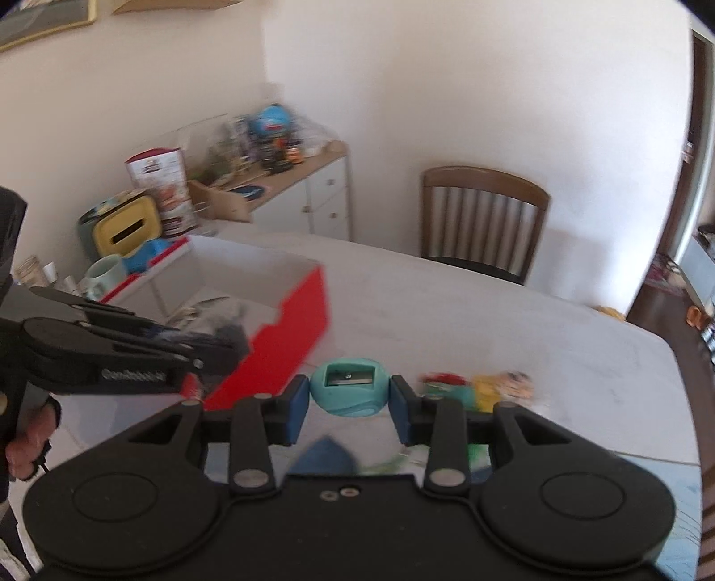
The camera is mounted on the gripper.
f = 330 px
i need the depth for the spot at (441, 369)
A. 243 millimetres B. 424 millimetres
B
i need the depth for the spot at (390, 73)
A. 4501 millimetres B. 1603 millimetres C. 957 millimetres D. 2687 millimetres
C
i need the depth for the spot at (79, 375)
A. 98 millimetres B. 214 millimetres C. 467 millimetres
A
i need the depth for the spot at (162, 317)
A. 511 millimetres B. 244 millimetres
A
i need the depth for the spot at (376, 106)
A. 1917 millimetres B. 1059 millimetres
B
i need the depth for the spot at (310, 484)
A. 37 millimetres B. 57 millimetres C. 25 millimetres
B
